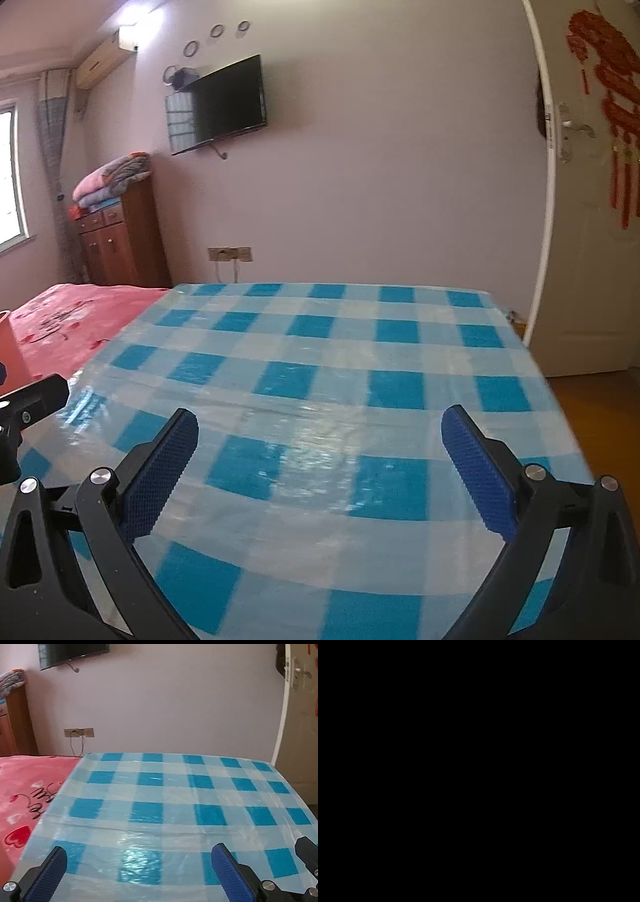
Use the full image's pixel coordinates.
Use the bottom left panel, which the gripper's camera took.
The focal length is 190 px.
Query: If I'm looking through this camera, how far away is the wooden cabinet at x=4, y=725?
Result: About 1.41 meters
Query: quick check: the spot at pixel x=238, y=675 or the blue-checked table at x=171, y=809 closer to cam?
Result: The blue-checked table at x=171, y=809
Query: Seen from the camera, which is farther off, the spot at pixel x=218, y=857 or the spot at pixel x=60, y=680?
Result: The spot at pixel x=60, y=680
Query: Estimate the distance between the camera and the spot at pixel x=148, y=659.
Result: About 1.25 meters
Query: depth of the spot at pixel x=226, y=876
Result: About 0.09 meters
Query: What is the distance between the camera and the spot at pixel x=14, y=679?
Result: About 1.26 meters
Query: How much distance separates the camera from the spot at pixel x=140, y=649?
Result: About 1.22 meters
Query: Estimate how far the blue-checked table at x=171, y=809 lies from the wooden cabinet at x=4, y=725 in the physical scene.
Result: About 2.03 meters
